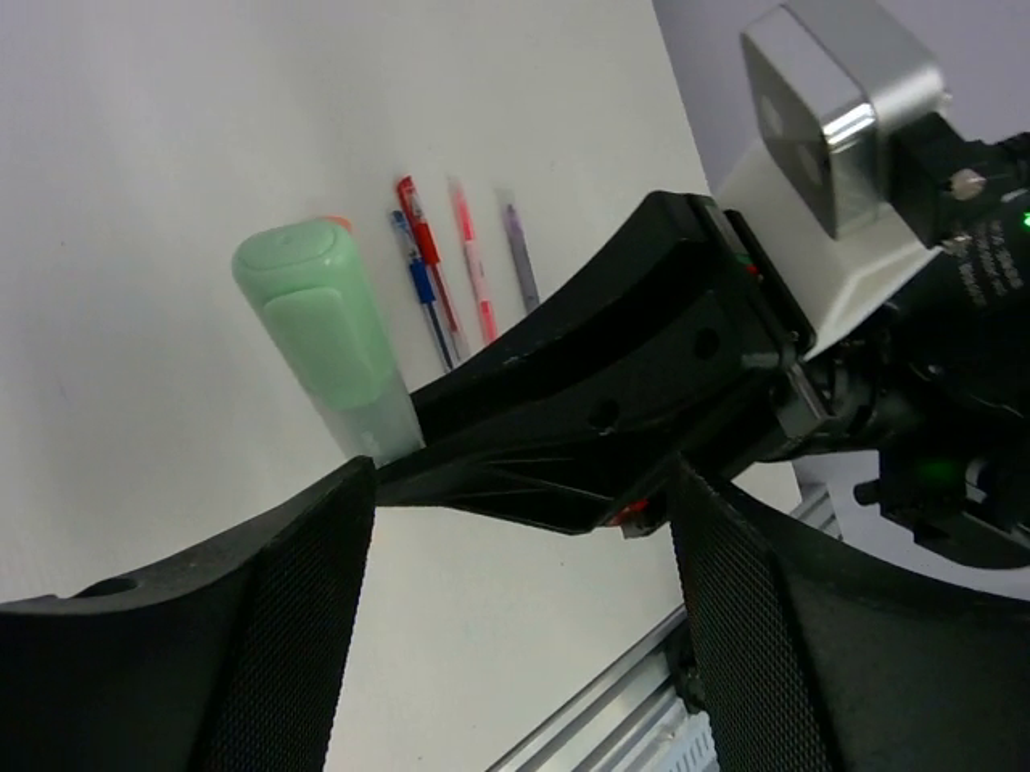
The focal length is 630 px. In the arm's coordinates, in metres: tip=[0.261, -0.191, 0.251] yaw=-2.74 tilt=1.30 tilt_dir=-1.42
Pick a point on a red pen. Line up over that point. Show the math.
Red pen: at (406, 188)
Spot straight below the gripper: (408, 492)
Offset right in the picture ≈ 0.094 m
Offset up in the picture ≈ 0.248 m
Picture right, in the arm's axes = (cos(yaw), sin(yaw)) = (cos(-2.74), sin(-2.74)) = (-0.920, -0.391)
Picture up, in the arm's axes = (-sin(yaw), cos(yaw)) = (0.391, -0.920)
Move = offset right * picture right + offset up * picture up = 0.094 * (-0.920, -0.391) + 0.248 * (0.391, -0.920) = (0.010, -0.265) m
Target = tip + move = (0.261, -0.191) + (0.010, -0.265) = (0.271, -0.456) m
Length of the move = sqrt(0.010^2 + (-0.265)^2) = 0.265 m
Lined up before moving (within 0.02 m)? 0.265 >= 0.02, so no
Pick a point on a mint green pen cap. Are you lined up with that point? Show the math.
Mint green pen cap: at (301, 280)
Spot straight below the gripper: (408, 492)
Offset right in the picture ≈ -0.057 m
Offset up in the picture ≈ 0.027 m
Picture right, in the arm's axes = (cos(yaw), sin(yaw)) = (cos(-2.74), sin(-2.74)) = (-0.920, -0.391)
Picture up, in the arm's axes = (-sin(yaw), cos(yaw)) = (0.391, -0.920)
Move = offset right * picture right + offset up * picture up = -0.057 * (-0.920, -0.391) + 0.027 * (0.391, -0.920) = (0.063, -0.003) m
Target = tip + move = (0.261, -0.191) + (0.063, -0.003) = (0.324, -0.194) m
Length of the move = sqrt(0.063^2 + (-0.003)^2) = 0.063 m
Lined up (within 0.02 m)? 0.063 >= 0.02, so no
